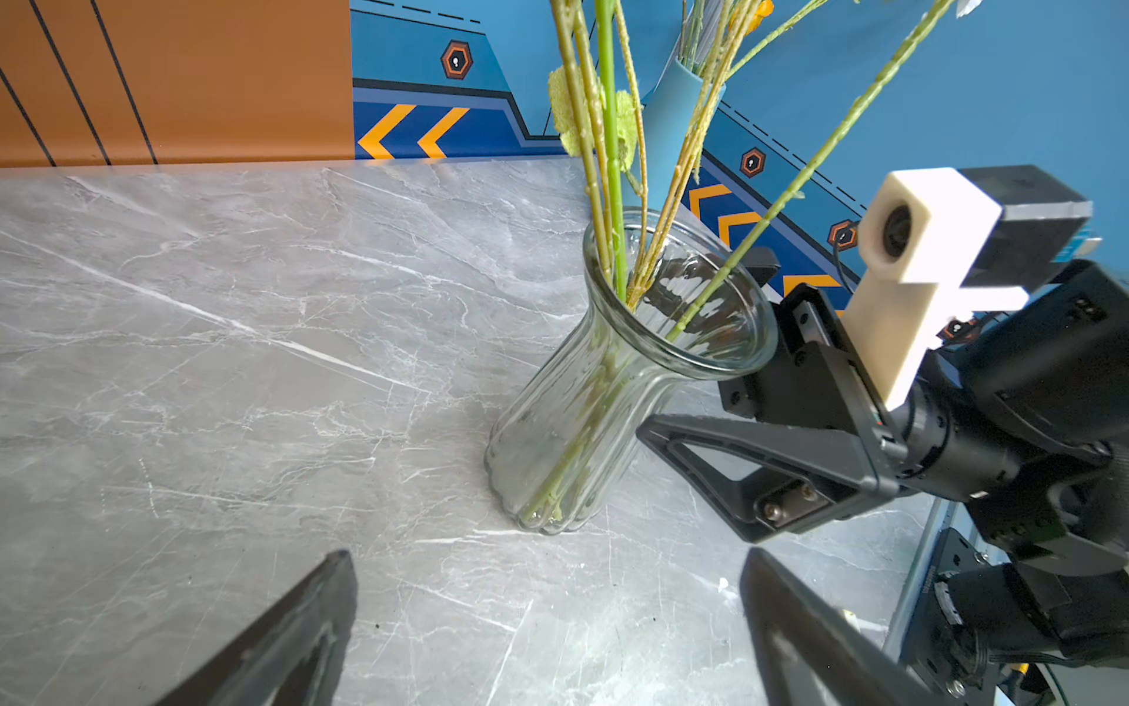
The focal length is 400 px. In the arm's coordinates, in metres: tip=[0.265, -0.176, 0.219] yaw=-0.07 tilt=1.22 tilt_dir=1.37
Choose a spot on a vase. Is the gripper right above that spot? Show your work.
Vase: pixel (562, 447)
Spot straight below the gripper: (436, 670)
Error right in the picture ≈ 0.046 m
Error up in the picture ≈ 0.092 m
Picture right, in the arm's axes = (cos(yaw), sin(yaw)) = (cos(-0.07), sin(-0.07)) = (0.998, -0.070)
Picture up, in the arm's axes = (-sin(yaw), cos(yaw)) = (0.070, 0.998)
Move = error right * picture right + error up * picture up = 0.046 * (0.998, -0.070) + 0.092 * (0.070, 0.998) = (0.052, 0.089) m
Goal = tip + move = (0.265, -0.176) + (0.052, 0.089) = (0.317, -0.087) m
Distance to move = sqrt(0.052^2 + 0.089^2) = 0.103 m
Lined up (within 0.02 m)? 0.103 >= 0.02, so no
